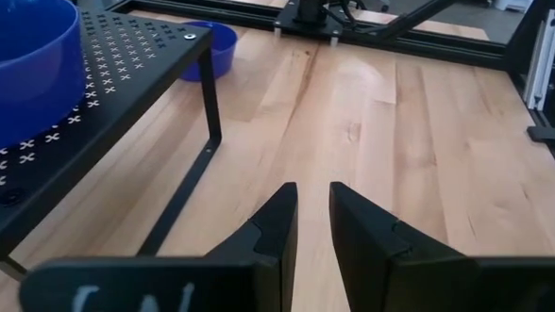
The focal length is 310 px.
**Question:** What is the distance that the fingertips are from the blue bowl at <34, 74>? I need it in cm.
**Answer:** Approximately 14.7 centimeters

